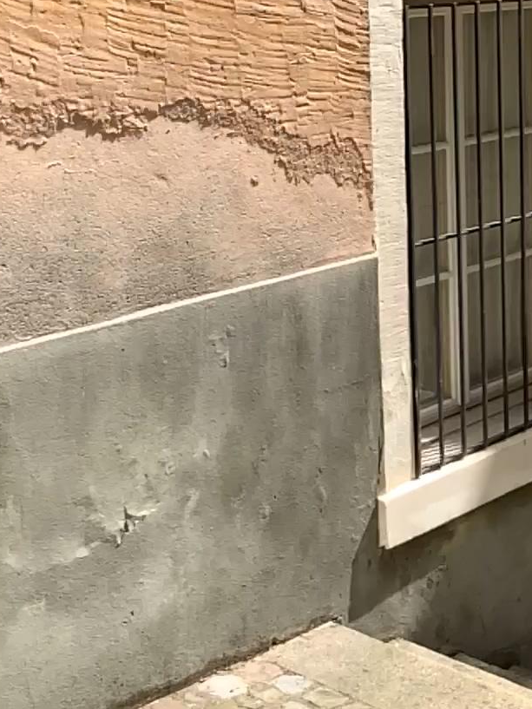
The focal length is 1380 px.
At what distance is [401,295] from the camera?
4134 millimetres

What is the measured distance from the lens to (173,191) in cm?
338

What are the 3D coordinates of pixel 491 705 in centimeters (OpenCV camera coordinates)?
(54, 83, 343)

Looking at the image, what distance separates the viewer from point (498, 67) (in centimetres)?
471

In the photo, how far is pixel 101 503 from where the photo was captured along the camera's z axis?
3369 mm

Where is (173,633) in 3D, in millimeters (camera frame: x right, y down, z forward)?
(-237, 704, 3611)

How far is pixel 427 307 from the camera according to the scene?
15.2 ft

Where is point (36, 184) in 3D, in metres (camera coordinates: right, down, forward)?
(-0.51, -0.38, 3.07)

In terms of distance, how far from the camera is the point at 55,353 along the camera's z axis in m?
3.18

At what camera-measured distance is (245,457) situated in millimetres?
3708

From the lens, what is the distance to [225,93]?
3450mm

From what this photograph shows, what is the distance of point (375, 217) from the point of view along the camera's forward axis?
12.8ft
